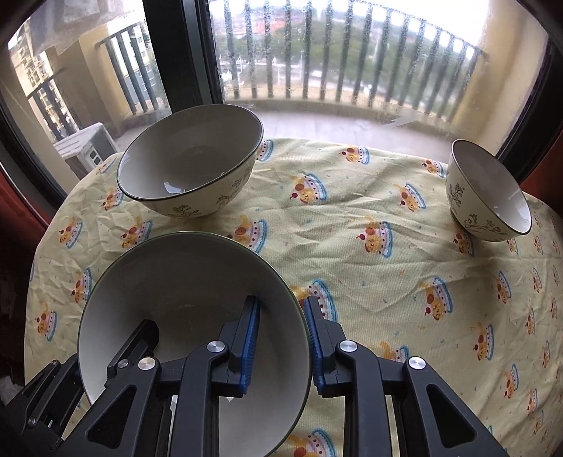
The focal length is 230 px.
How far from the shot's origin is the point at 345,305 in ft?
0.533

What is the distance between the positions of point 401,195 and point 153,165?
0.836 feet

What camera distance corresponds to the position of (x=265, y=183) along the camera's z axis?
8.96 inches

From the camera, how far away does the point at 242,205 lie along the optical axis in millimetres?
214

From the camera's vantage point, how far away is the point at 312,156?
0.816 ft

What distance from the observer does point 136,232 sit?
198 mm

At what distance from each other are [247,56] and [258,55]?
21mm

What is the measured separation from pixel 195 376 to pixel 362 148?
0.283 m

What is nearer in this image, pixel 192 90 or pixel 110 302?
pixel 110 302

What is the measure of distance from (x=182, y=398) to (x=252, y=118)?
197 millimetres

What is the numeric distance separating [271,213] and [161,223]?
0.110 metres

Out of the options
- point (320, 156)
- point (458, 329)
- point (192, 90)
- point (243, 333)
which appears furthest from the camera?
point (192, 90)

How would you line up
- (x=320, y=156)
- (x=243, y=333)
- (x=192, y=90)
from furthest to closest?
(x=192, y=90) > (x=320, y=156) > (x=243, y=333)

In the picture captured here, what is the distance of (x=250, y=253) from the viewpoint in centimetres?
11.3

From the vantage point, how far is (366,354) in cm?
6.8

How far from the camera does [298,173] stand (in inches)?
9.19

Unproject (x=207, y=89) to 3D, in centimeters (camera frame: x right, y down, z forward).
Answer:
(-13.5, -26.0, 34.9)

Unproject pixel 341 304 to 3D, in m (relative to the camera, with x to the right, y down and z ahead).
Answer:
(0.046, 0.058, 0.163)

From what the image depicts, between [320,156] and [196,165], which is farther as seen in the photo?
[320,156]

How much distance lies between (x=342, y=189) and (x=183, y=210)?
15.1 centimetres

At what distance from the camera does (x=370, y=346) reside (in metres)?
0.145

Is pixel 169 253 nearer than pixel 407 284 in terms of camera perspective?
Yes

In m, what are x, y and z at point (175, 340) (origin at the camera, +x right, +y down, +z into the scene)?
(-0.070, 0.073, 0.125)
